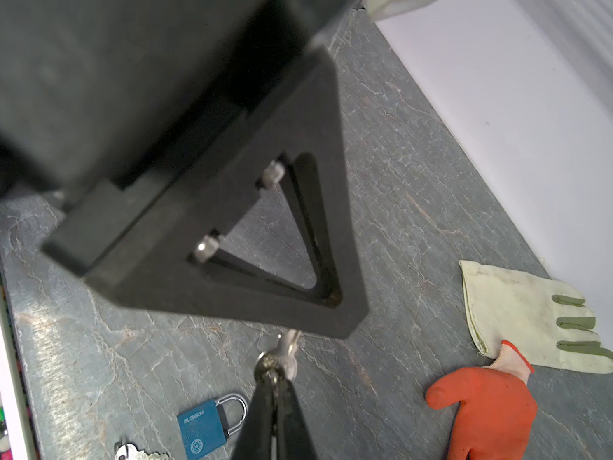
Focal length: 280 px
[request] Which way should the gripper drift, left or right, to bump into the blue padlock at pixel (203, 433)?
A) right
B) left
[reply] B)
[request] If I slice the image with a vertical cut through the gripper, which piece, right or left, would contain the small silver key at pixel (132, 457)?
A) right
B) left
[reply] B)
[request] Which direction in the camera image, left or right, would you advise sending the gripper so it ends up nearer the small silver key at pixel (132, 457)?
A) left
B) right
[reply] A)
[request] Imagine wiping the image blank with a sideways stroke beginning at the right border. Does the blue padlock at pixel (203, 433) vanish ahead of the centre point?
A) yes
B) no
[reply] B)
